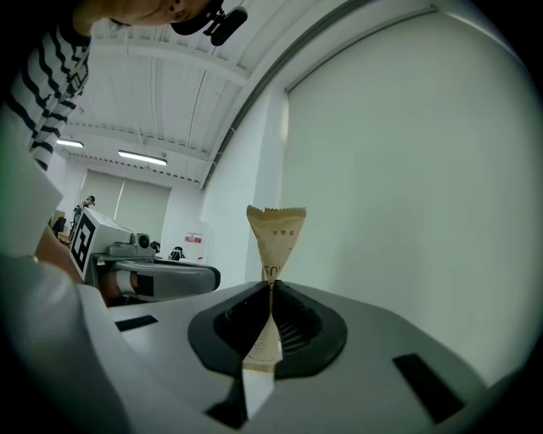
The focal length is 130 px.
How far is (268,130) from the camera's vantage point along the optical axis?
721mm

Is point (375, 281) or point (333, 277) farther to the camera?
point (333, 277)

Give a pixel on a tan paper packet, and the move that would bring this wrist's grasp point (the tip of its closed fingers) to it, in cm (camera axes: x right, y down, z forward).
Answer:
(277, 236), offset (1.1, -3.8, 0.0)

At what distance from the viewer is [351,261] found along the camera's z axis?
348 mm

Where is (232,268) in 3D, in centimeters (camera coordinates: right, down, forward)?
(-23.0, 28.7, 68.8)

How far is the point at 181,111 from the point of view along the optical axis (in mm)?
1322

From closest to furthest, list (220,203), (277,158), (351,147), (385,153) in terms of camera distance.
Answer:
(385,153)
(351,147)
(277,158)
(220,203)

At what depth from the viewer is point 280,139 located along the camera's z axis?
773 millimetres

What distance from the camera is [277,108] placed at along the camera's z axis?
80.2 cm

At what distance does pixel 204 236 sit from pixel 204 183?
3.080 metres

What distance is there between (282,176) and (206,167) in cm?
255.0

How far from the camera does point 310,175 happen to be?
1.824 ft

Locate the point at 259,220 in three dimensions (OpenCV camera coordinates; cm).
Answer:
(-1.1, 0.2, 10.9)

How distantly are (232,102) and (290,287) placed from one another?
203.4cm

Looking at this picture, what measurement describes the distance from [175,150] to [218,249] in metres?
2.417

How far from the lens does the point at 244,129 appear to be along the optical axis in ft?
3.744

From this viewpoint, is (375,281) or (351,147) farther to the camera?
(351,147)

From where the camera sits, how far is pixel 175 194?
3.434 metres
